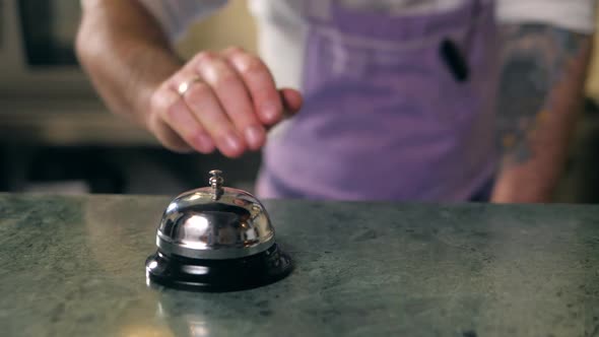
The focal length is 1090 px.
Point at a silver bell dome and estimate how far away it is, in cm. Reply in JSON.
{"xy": [214, 223], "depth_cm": 62.3}
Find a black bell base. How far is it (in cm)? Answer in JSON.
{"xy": [217, 271], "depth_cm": 61.8}
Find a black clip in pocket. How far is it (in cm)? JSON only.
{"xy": [454, 60], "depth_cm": 111.8}
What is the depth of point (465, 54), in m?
1.156
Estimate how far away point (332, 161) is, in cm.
112.5
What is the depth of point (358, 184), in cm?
113.1
